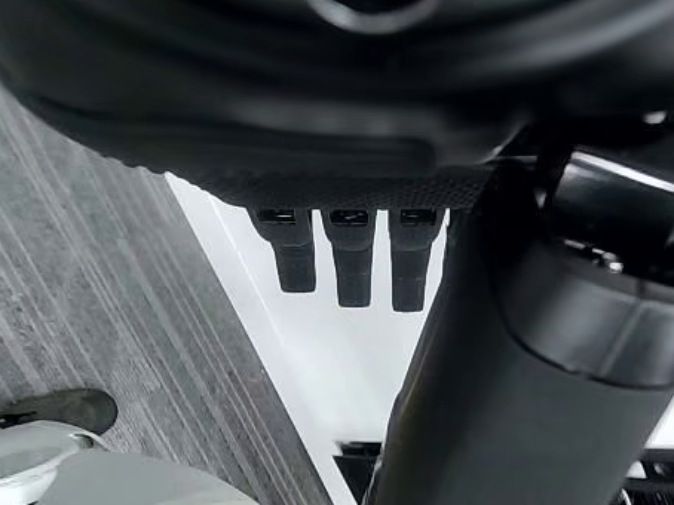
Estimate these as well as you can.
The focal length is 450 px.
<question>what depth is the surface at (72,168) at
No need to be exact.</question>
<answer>about 675mm</answer>
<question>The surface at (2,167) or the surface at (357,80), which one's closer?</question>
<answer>the surface at (357,80)</answer>
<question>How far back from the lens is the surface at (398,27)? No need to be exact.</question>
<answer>about 52mm</answer>
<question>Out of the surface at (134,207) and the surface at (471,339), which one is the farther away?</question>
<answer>the surface at (134,207)</answer>
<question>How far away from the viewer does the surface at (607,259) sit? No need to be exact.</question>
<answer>about 58mm</answer>
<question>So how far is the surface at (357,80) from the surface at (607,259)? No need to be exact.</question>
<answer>about 41mm</answer>
